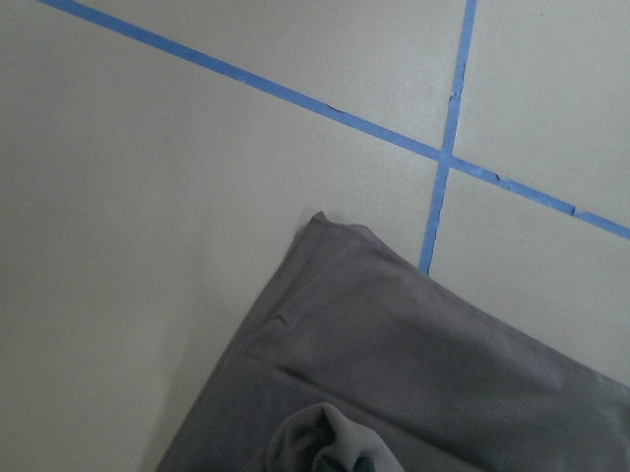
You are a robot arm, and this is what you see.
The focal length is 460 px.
the surface at (49, 364) or the surface at (505, 293) nearer to camera
A: the surface at (505, 293)
B: the surface at (49, 364)
B
What depth does the camera see the surface at (202, 57) at?
A: 661 mm
B: 327 mm
C: 465 mm
D: 940 mm
B
If I'm looking through this camera, how far away is the surface at (606, 325)?
A: 2772 mm
B: 371 mm
C: 725 mm
D: 1417 mm
B
Please report the distance between the lens and the surface at (520, 207).
A: 240 mm
B: 374 mm
B
Could you estimate how far the surface at (516, 345) is from the camera?
A: 678 mm
B: 342 mm
B
Guess how far the surface at (382, 111) is from the lens.
A: 182 mm
B: 358 mm
B
